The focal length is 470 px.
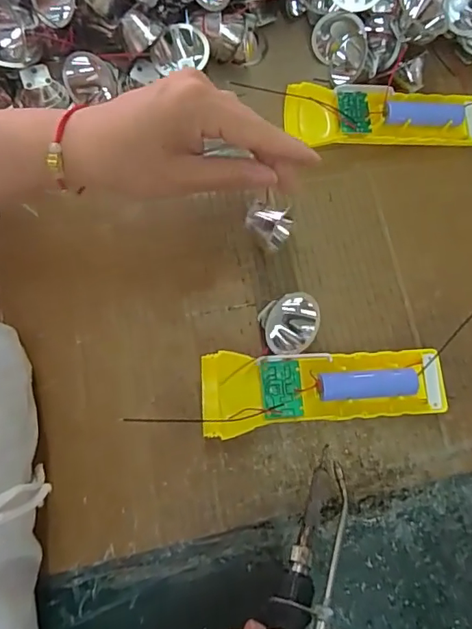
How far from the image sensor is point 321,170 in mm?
367

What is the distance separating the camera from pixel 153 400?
13.14 inches

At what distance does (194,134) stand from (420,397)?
224 mm

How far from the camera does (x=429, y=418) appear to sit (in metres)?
0.33

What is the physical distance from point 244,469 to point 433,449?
0.415 feet

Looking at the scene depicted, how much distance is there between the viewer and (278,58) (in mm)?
376

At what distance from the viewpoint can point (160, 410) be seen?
33.2cm

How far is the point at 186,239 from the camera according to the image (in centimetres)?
35.3

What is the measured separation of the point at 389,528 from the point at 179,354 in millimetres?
178

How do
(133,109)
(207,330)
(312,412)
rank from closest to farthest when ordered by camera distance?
(133,109) < (312,412) < (207,330)

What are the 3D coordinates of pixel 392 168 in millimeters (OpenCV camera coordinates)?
(128, -121, 365)

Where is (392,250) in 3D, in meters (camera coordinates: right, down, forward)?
(0.121, -0.051, 0.354)

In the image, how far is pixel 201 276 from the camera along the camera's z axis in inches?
13.81

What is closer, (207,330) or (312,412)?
(312,412)

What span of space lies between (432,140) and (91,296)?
0.28 meters

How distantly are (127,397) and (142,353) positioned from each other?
3.0cm

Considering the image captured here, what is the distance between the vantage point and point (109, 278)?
0.35 m

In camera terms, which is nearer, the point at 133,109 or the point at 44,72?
the point at 133,109

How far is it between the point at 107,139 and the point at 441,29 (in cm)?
25.5

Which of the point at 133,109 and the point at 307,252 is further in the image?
the point at 307,252

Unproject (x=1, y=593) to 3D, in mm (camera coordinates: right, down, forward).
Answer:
(-106, 126, 246)

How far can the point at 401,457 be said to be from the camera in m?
0.32

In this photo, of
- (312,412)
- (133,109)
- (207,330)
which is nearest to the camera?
(133,109)
